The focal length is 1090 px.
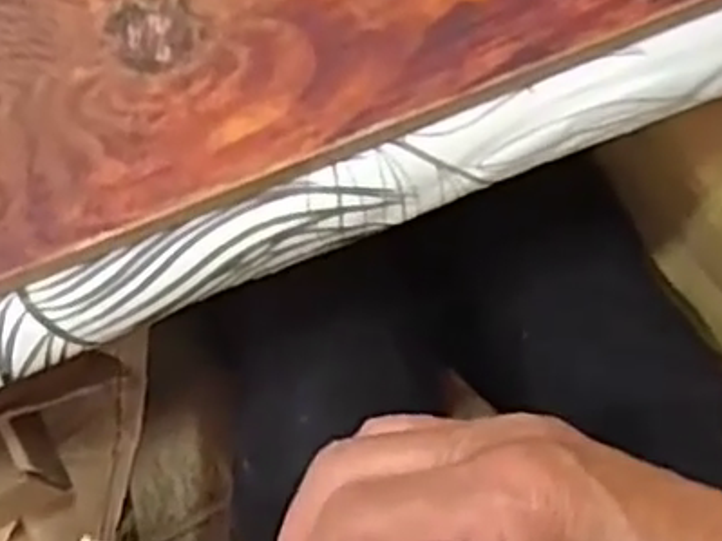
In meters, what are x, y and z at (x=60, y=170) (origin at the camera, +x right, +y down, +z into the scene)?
(-0.095, -0.031, 0.355)

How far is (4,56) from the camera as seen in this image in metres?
0.366

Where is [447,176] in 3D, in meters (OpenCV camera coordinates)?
(0.029, -0.031, 0.364)

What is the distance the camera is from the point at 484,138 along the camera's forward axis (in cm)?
35.9

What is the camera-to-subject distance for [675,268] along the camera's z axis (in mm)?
624

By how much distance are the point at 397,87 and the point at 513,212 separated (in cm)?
28.5

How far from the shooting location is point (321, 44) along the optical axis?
0.350 metres

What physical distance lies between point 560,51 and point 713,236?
0.242 meters

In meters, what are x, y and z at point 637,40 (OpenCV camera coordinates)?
(0.088, -0.073, 0.349)

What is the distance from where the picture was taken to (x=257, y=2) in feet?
1.171

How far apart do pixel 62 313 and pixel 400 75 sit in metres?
0.136

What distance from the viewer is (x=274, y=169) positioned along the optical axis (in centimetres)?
34.6

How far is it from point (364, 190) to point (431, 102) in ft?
0.121

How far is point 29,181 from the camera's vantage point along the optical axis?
355mm

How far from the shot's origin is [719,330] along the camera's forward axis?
0.615 metres

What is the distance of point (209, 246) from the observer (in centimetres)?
36.2
